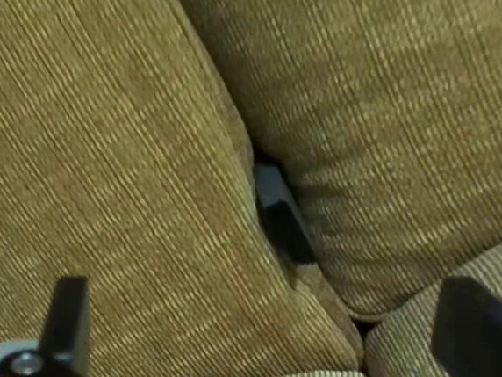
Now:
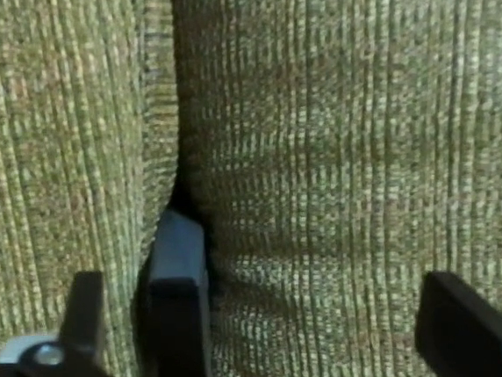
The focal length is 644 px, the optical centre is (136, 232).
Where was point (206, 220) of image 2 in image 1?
[273, 164]
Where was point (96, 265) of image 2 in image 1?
[231, 214]
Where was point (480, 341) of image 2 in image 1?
on the gripper
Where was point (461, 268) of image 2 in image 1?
[412, 140]
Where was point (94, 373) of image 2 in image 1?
on the gripper
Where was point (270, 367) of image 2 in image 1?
[338, 227]
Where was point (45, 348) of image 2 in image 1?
on the gripper
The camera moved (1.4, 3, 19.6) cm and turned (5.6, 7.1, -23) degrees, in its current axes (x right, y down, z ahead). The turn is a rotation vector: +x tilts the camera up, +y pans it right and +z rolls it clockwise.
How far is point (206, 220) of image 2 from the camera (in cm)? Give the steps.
Match in image 1: (273, 164)
Lens distortion: small
Without the rotation = (273, 164) rotated by (-5.6, -7.1, 23) degrees = (196, 268)
Disparity in y = 268 - 220 = 48 px
Pixels from centre = 268 - 232 = 36 px
Depth = (focal length * move down - pixels from centre * move ahead) / disparity = (644 * 3 - 36 * 19.6) / 48 = (1932 - 705.6) / 48 = 1226.4 / 48 = 25.6 cm
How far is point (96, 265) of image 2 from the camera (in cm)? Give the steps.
Match in image 1: (231, 214)
Lens distortion: small
Without the rotation = (231, 214) rotated by (-5.6, -7.1, 23) degrees = (140, 298)
Disparity in x = 140 - 96 = 44 px
Pixels from centre = 140 - 136 = 4 px
Depth = (focal length * move right - pixels from centre * move ahead) / disparity = (644 * 1.4 - 4 * 19.6) / 44 = (901.6 - 78.4) / 44 = 823.2 / 44 = 18.7 cm
